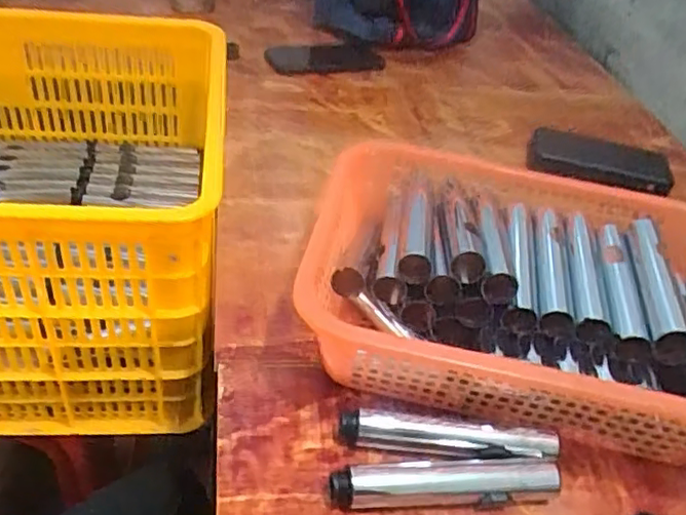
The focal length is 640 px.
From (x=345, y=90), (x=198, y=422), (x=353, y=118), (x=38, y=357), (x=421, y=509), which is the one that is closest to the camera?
(x=421, y=509)

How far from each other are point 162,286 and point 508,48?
62.8 centimetres

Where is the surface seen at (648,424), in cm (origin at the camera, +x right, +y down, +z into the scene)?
(19.9, 11.0, 43.4)

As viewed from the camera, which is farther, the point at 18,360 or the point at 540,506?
the point at 18,360

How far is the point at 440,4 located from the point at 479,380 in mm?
745

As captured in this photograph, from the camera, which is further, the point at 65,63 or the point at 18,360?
the point at 65,63

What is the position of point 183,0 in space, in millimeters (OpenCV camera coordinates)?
(-263, -419, 1054)

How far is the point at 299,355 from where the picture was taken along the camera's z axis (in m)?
0.515

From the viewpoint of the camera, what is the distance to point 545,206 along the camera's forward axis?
605 mm

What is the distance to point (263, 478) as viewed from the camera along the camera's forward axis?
424 millimetres

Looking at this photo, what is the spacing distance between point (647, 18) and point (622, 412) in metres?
0.708

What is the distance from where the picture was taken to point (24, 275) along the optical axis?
544mm

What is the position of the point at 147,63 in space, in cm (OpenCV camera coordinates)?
(-24.9, -24.6, 80.9)

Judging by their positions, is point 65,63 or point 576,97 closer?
point 65,63

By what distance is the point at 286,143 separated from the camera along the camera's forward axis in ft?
2.449

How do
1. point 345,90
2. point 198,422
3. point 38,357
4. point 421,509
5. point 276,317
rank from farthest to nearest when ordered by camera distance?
point 345,90, point 198,422, point 38,357, point 276,317, point 421,509

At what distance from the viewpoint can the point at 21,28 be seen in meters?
0.745

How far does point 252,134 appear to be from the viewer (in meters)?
0.760

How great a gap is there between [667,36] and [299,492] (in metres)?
0.790

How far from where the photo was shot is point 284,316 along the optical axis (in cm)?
53.5

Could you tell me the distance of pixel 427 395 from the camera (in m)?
0.470

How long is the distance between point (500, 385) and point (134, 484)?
1.377 ft

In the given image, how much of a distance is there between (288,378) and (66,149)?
0.563 metres
